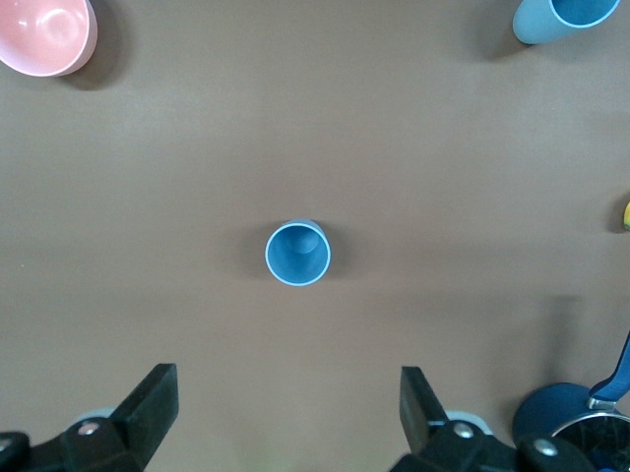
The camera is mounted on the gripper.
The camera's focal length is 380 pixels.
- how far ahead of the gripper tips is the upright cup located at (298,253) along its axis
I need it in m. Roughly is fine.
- 0.40 m.
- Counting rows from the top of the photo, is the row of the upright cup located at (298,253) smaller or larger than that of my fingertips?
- Smaller.
